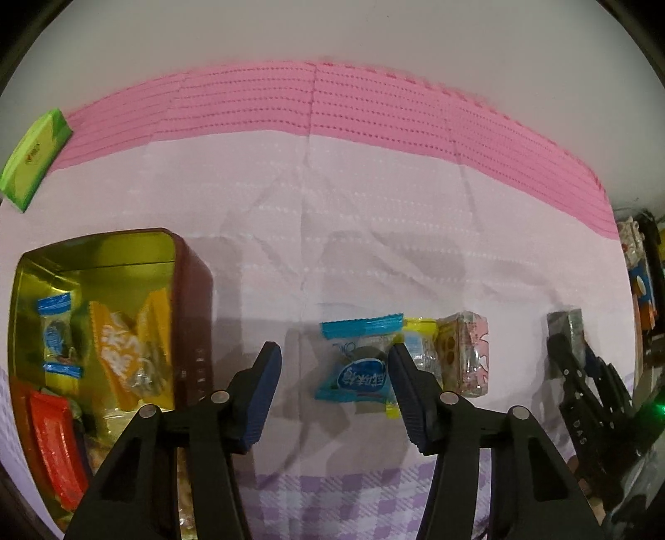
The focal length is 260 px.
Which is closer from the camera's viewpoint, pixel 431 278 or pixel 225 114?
pixel 431 278

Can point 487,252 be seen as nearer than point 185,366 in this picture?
No

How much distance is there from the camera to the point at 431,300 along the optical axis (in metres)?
0.160

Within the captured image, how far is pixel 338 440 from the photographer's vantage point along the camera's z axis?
0.417 ft

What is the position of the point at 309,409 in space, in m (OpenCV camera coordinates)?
(-0.013, 0.073, 0.131)

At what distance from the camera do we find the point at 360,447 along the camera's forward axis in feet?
0.418

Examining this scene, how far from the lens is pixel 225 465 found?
4.6 centimetres

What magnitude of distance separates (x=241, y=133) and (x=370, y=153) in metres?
0.109

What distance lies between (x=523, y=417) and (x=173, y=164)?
10.18 inches

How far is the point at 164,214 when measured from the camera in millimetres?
150

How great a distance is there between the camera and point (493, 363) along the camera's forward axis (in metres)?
0.153

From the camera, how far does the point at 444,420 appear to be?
2.58 inches

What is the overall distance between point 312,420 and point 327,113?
0.242 meters

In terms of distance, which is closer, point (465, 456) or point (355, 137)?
point (465, 456)

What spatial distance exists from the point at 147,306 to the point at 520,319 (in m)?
0.258

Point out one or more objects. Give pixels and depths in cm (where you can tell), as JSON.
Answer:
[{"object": "blue candy packet", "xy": [361, 378], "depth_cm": 11.9}, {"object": "pink heart-print packet", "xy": [464, 357], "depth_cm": 12.3}, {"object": "yellow-edged packet", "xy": [420, 344], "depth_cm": 12.8}, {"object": "open gold tin", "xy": [195, 299], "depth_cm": 11.4}, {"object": "green tissue pack", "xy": [33, 162]}]

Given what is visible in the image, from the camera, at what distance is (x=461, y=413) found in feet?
0.207

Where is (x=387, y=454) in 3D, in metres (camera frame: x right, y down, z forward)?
(0.033, 0.106, 0.128)
